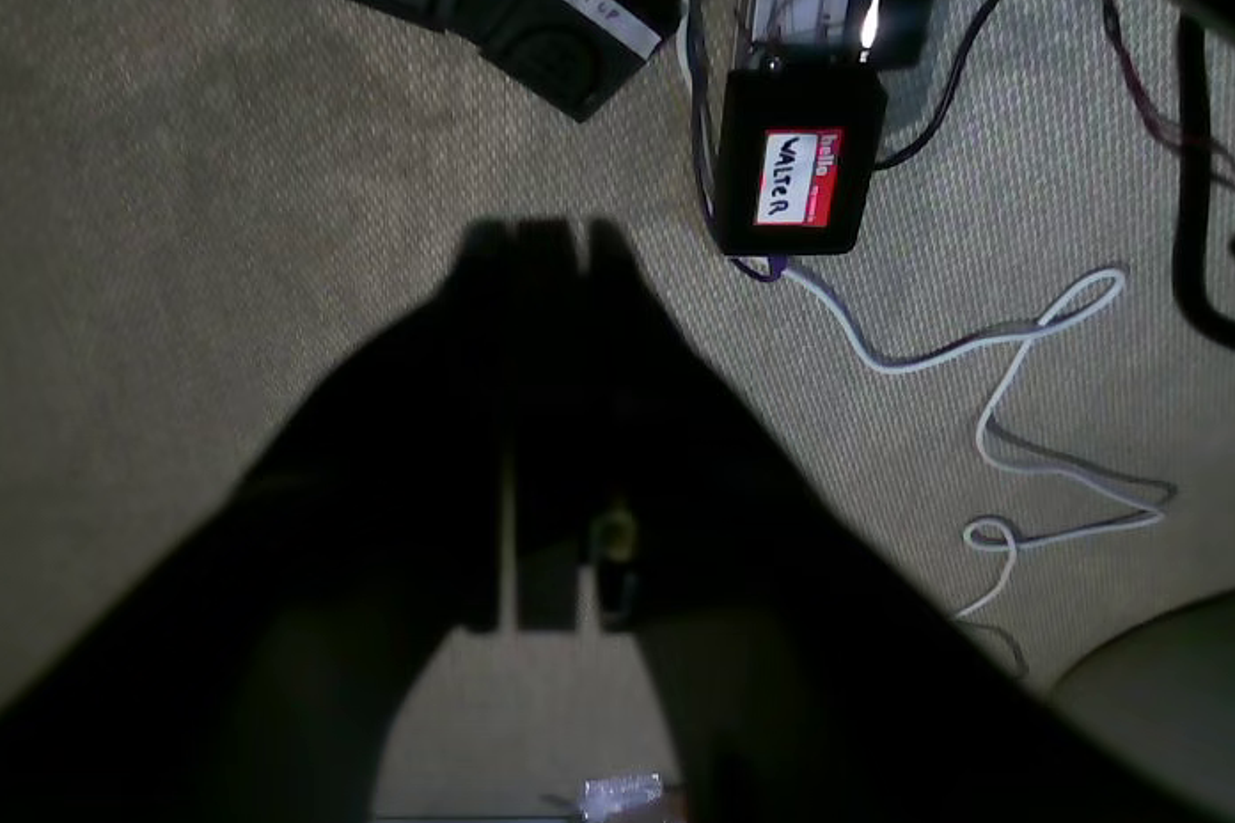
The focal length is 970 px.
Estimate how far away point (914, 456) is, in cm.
101.4
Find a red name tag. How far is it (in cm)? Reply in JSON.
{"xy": [799, 176], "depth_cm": 66.5}
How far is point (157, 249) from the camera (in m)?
0.783
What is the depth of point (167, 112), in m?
0.702
